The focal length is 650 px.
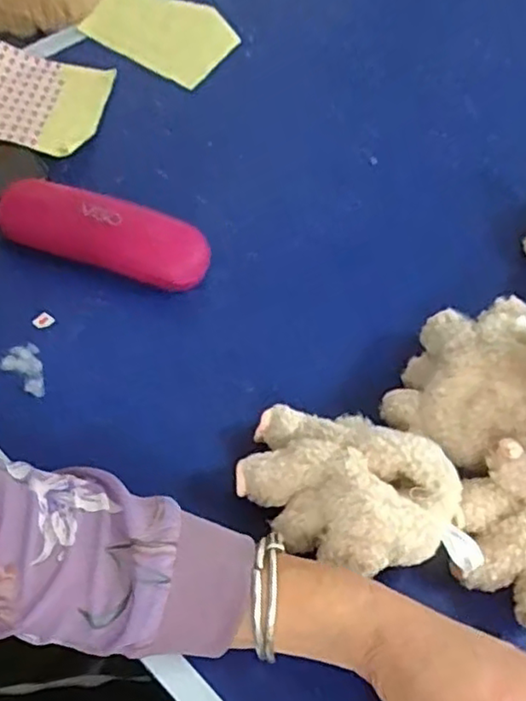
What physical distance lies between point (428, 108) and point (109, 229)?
12.96 inches

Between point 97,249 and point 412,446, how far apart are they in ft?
0.846

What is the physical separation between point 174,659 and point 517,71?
614mm

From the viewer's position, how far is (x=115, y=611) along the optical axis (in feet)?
0.949

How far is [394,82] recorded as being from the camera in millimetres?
670

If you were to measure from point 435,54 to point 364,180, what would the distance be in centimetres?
19.9

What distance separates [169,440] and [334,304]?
0.157 metres

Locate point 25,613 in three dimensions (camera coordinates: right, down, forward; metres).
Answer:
(-0.116, 0.128, 0.287)

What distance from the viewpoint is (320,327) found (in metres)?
0.478

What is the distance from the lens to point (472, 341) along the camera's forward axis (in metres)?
0.426

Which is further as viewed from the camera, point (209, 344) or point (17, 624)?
point (209, 344)

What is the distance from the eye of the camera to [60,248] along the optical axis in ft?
1.573

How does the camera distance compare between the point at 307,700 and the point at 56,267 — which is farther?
the point at 56,267

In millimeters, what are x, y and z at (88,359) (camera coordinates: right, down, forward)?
(-121, 10, 446)

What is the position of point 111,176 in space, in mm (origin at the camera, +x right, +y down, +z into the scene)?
(-121, -125, 537)

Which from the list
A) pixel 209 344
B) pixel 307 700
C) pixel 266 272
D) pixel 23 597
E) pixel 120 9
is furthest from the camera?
pixel 120 9

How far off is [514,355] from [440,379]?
41 millimetres

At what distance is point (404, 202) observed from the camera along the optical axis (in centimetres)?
57.8

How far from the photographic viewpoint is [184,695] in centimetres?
31.8

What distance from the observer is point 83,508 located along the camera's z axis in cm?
30.9

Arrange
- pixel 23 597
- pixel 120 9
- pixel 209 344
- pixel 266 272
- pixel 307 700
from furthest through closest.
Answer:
pixel 120 9 → pixel 266 272 → pixel 209 344 → pixel 307 700 → pixel 23 597

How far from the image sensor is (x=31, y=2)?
629 millimetres

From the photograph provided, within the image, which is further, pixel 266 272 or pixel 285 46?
pixel 285 46
